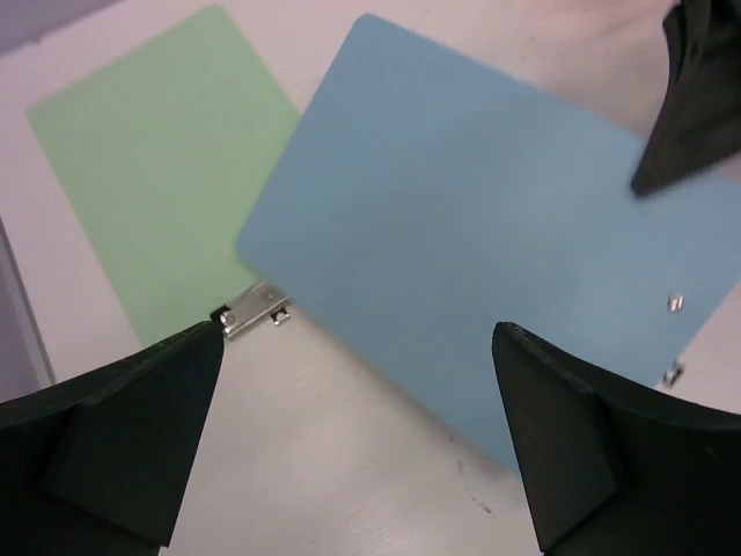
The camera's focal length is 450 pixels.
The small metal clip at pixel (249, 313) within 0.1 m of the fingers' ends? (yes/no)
no

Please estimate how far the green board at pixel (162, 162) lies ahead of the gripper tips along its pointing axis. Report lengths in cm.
~26.0 cm

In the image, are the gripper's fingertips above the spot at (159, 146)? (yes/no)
no

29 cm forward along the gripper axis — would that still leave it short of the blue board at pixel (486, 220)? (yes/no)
no

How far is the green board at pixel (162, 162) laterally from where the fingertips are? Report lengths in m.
left by 0.185 m

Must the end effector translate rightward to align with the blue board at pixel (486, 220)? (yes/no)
yes

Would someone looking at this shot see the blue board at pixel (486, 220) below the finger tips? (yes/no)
no

